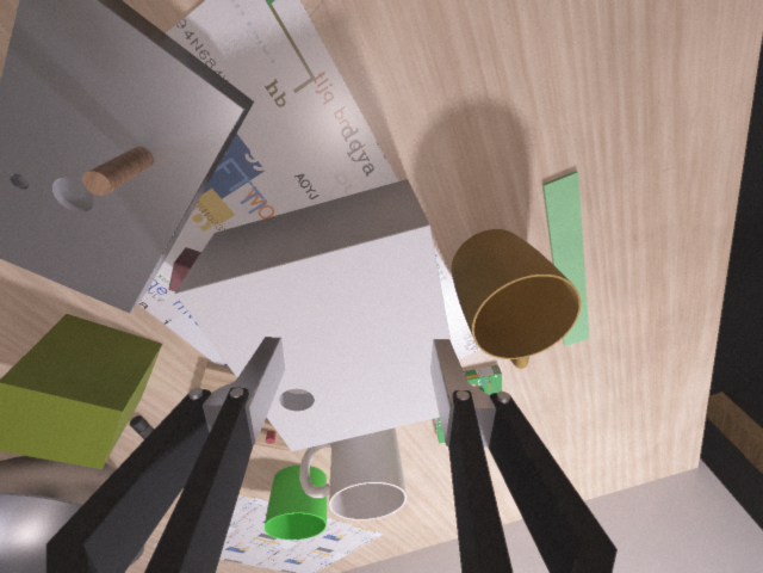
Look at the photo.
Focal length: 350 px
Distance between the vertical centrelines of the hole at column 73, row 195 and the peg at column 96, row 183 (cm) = 5 centimeters
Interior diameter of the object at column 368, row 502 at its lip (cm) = 7 centimeters
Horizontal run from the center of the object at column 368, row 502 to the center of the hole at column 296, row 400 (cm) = 16 centimeters
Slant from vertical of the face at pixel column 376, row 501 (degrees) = 1°
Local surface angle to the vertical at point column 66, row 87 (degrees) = 90°
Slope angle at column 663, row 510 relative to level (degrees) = 90°
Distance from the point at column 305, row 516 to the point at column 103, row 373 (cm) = 33 centimeters
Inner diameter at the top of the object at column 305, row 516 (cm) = 7 centimeters
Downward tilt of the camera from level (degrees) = 55°
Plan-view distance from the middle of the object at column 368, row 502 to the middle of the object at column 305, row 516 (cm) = 15 centimeters
